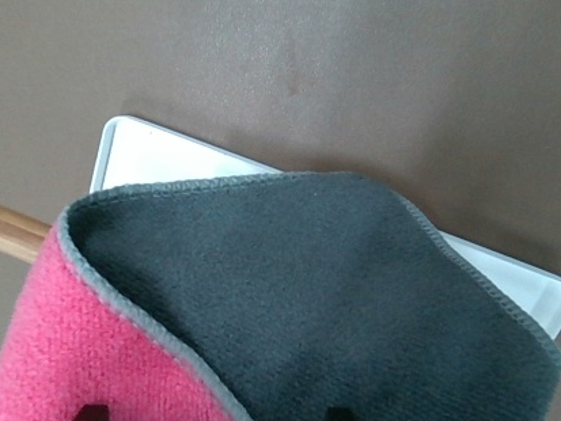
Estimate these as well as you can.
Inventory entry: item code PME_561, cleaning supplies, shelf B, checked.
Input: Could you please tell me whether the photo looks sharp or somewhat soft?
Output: Somewhat soft and grainy.
Input: Please compare pixel x=93, y=0 and pixel x=232, y=390 and say which is nearer to the camera.
Output: pixel x=232, y=390
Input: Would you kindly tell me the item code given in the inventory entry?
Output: The item code in the entry is PME_561.
Input: Estimate how far from the lens the cloth seen at x=329, y=279 is. In cm, please.
Output: 18.0 cm
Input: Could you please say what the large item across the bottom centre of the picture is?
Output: It is a cloth, dark grey on one side and pink on the other.
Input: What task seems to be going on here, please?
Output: Possibly handling or folding a cloth.
Input: distance from camera to the tray seen at x=151, y=150? In cm, please.
Output: 26.3 cm
Input: What is the true 3D distance from the tray seen at x=151, y=150 to the cloth seen at x=329, y=279? In cm, please.
Output: 12.8 cm
